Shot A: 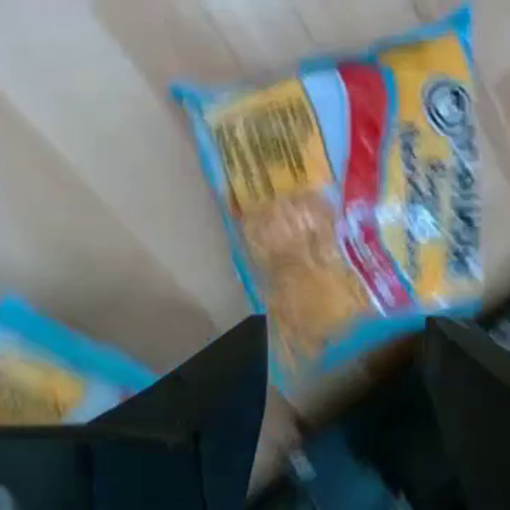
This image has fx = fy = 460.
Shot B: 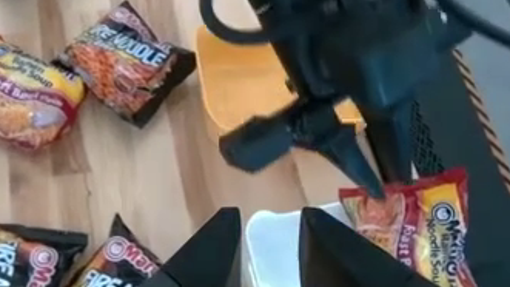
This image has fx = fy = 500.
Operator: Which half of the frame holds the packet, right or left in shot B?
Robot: left
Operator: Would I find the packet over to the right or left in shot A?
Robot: right
